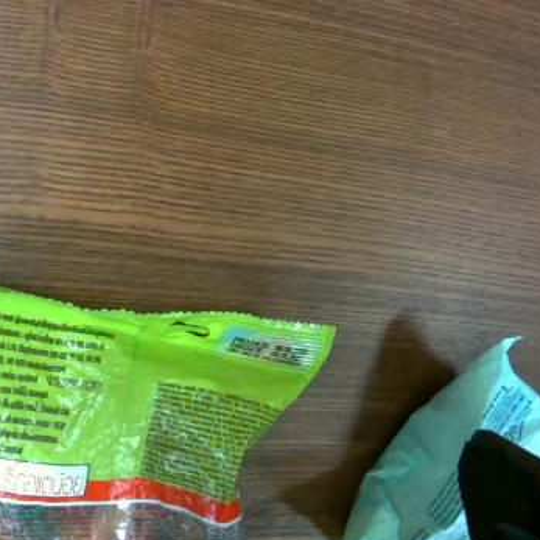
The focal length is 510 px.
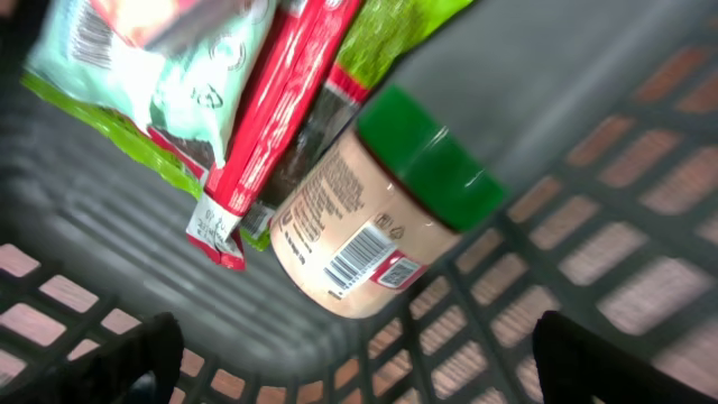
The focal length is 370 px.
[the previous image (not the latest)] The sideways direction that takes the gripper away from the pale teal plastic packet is left.
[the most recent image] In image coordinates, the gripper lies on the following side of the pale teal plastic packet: right.
